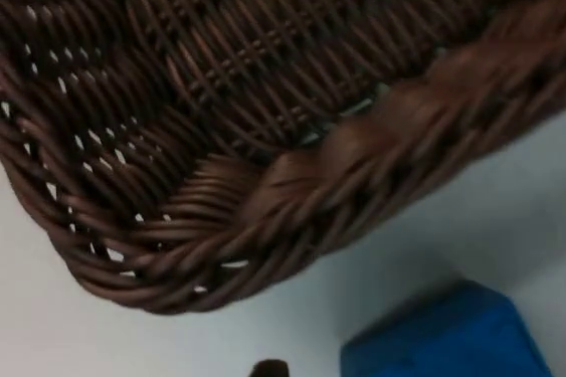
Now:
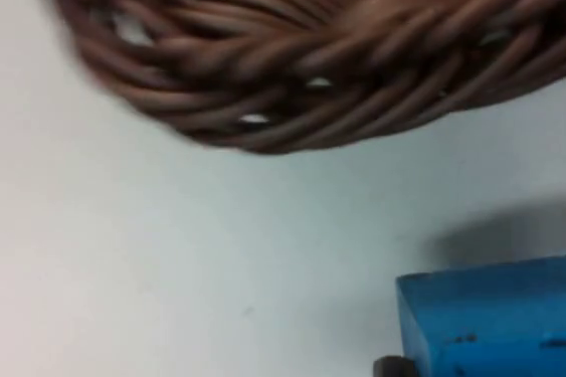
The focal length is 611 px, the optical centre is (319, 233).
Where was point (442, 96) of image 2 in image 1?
[311, 249]
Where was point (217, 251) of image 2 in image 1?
[204, 372]
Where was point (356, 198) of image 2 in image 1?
[297, 308]
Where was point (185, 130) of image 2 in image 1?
[156, 309]
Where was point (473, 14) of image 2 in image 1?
[312, 204]
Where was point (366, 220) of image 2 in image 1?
[308, 322]
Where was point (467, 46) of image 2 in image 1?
[315, 221]
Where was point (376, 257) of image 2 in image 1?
[323, 348]
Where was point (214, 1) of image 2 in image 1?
[159, 222]
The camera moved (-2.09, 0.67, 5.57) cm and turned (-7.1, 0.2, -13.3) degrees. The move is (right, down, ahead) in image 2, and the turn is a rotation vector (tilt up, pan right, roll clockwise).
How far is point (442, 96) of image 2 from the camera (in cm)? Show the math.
Same point in image 1: (311, 249)
Lens distortion: small
Without the rotation = (311, 249) rotated by (7.1, -0.2, 13.3) degrees = (314, 171)
Disparity in x = 314 - 442 = -128 px
Pixels from centre = 314 - 319 = -5 px
Depth = (focal length × move right - pixels from centre × move ahead) / disparity = (611 × (-2.09) - (-5) × 5.57) / (-128) = (-1276.99 - (-27.85)) / (-128) = -1249.14 / (-128) = 9.8 cm
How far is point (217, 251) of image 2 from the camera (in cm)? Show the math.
Same point in image 1: (204, 372)
Lens distortion: small
Without the rotation = (204, 372) rotated by (7.1, -0.2, 13.3) degrees = (184, 265)
Disparity in x = 184 - 217 = -33 px
Pixels from centre = 184 - 319 = -135 px
Depth = (focal length × move right - pixels from centre × move ahead) / disparity = (611 × (-2.09) - (-135) × 5.57) / (-33) = (-1276.99 - (-751.95)) / (-33) = -525.04 / (-33) = 15.9 cm
